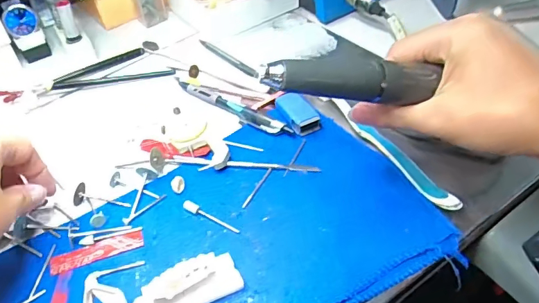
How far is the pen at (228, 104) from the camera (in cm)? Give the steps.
Opposite edges: (178, 81), (293, 133)
Actual size across the line of sight ≈ 12.0 cm
Size in pixels = √((293 - 178)² + (133 - 81)²) = 126 px
Focal length ≈ 420 px
Distance = focal length · actual size / size in pixels = 420 · 12.0 / 126 = 40.0 cm
